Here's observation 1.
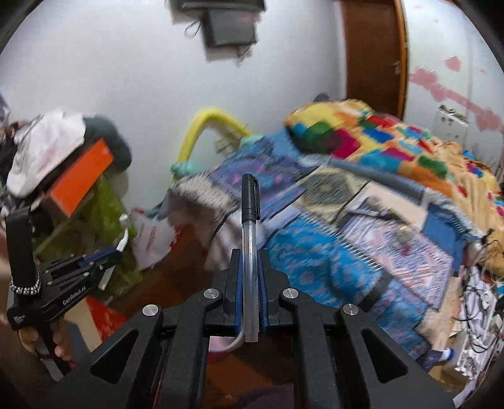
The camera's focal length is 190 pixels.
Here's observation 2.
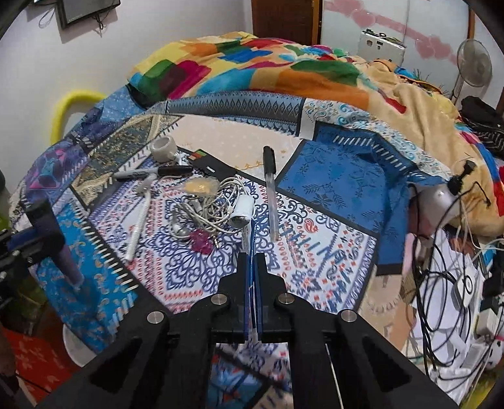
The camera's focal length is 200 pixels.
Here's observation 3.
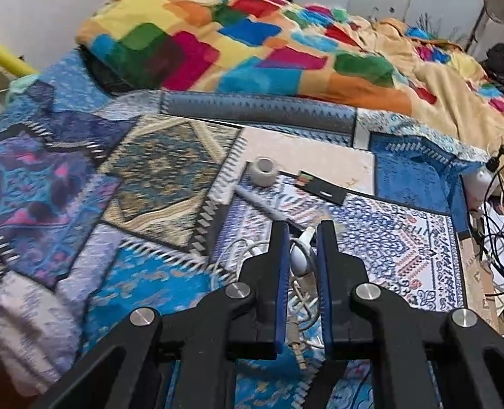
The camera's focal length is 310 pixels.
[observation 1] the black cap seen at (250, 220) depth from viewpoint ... 14.0 cm.
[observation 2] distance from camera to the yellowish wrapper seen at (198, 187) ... 18.0 cm.
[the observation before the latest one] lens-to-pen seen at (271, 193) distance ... 21.5 cm.
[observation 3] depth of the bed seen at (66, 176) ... 35.3 cm.
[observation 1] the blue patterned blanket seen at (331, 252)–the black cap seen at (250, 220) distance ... 29.5 cm.
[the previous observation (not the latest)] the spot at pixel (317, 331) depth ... 5.8 cm.
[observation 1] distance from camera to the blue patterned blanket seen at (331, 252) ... 36.5 cm.
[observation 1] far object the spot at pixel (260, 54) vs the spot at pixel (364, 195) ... The spot at pixel (260, 54).
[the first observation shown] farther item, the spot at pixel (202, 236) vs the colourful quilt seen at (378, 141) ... The colourful quilt seen at (378, 141).
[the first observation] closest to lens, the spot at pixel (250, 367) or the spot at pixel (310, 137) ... The spot at pixel (250, 367).
